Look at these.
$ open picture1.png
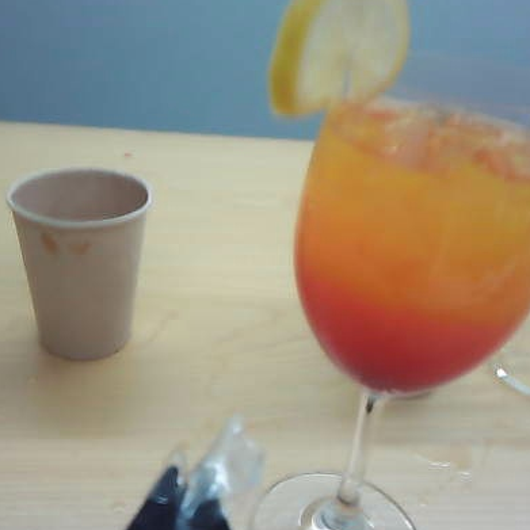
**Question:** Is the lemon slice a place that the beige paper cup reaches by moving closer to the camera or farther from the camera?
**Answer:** Closer

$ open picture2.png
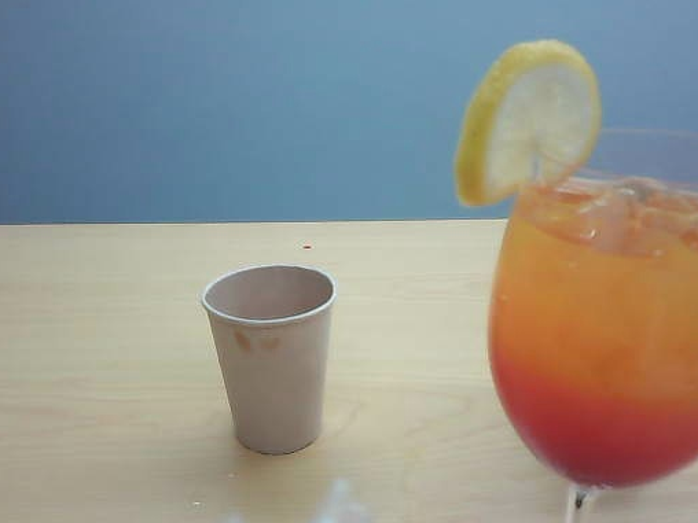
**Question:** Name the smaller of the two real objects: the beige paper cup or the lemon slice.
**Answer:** The lemon slice

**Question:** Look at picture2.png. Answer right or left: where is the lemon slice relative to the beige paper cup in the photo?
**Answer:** Right

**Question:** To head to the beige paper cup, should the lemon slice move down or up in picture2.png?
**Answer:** Down

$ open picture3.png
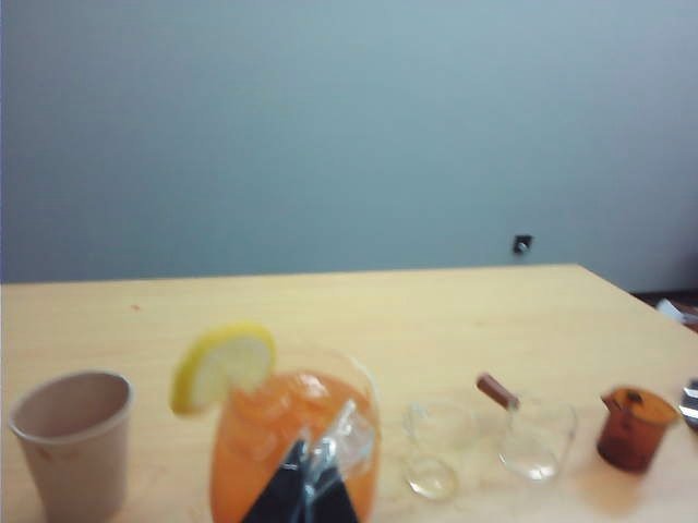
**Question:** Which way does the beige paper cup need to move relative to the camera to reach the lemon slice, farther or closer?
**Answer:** Closer

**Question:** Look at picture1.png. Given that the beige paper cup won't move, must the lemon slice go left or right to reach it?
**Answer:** Left

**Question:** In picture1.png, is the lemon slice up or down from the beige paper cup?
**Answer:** Up

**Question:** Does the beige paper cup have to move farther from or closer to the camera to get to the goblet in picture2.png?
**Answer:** Closer

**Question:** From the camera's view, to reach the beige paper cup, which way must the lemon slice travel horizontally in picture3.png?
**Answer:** Left

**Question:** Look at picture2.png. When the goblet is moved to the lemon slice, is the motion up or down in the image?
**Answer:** Up

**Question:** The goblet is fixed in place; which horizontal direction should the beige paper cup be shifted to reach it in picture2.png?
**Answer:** Right

